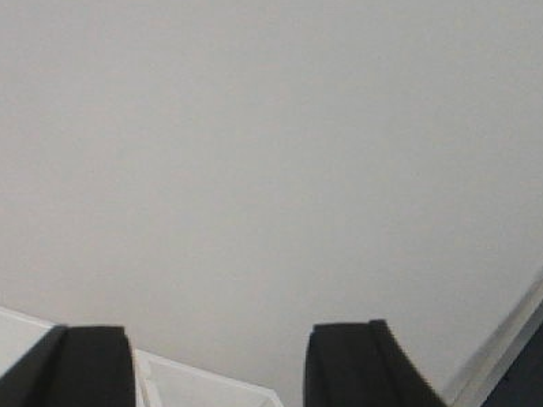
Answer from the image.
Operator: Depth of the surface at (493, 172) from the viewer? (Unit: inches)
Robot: 27.9
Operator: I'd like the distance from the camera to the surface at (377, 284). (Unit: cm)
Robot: 71.3
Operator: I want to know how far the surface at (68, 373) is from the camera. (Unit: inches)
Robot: 3.9
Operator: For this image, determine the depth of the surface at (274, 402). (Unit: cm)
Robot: 62.0
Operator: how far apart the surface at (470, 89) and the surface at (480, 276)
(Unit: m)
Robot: 0.220
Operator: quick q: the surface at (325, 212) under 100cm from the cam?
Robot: Yes
